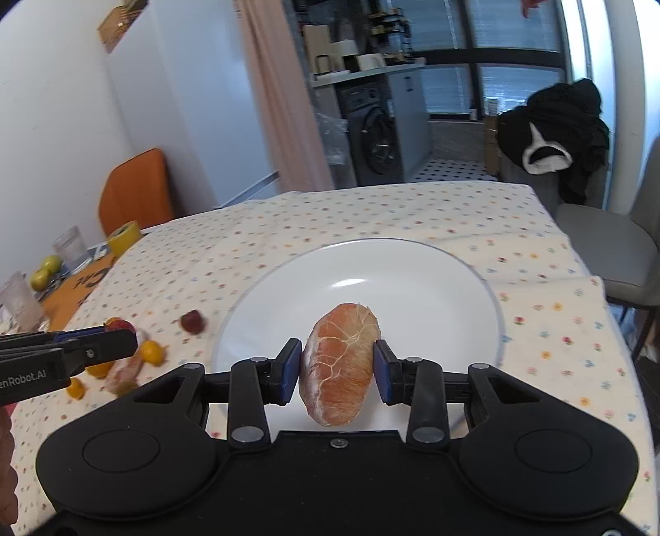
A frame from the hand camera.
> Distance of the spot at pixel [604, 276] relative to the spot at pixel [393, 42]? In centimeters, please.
~254.7 centimeters
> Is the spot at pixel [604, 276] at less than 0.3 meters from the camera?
no
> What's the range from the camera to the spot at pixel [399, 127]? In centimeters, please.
~197.9 centimeters
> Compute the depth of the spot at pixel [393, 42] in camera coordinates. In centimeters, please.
~210.7 centimeters
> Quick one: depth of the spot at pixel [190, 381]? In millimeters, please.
~78 millimeters
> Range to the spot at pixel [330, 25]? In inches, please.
~75.3 inches
